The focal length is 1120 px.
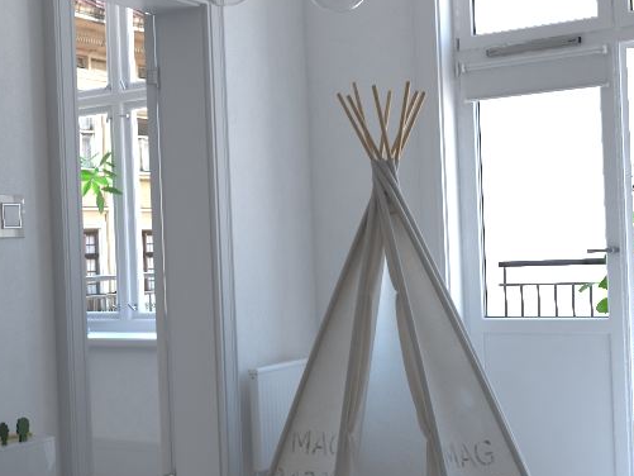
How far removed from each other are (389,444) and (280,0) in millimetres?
1877

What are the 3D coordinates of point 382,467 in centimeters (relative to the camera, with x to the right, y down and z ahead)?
(25, 89, 441)

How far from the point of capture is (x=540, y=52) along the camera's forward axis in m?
4.53

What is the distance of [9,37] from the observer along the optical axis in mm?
3316

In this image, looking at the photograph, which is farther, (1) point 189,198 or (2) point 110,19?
(2) point 110,19

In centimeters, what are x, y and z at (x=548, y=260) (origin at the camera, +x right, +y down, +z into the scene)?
(90, 9, 454)

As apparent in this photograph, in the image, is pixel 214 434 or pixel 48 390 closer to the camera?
pixel 48 390

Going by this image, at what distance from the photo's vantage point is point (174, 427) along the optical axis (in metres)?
4.27

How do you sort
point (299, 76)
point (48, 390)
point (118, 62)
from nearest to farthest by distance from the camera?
1. point (48, 390)
2. point (299, 76)
3. point (118, 62)

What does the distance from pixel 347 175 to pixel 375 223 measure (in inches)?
34.7

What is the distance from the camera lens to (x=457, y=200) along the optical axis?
15.3 feet

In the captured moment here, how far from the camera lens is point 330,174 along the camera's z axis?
191 inches

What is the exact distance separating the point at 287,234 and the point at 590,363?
1.29 metres

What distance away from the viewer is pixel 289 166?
4.74 metres

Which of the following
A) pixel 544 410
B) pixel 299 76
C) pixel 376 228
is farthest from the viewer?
pixel 299 76

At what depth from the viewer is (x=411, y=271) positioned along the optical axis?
3.93 meters

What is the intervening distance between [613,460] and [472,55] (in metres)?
1.68

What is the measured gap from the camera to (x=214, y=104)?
4183 mm

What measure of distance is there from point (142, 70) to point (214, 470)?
2.44 meters

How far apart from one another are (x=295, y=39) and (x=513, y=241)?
1.24m

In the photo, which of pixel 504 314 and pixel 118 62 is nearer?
pixel 504 314

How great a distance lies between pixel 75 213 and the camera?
137 inches

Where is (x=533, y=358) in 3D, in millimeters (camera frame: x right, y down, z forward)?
(849, 479, 4561)
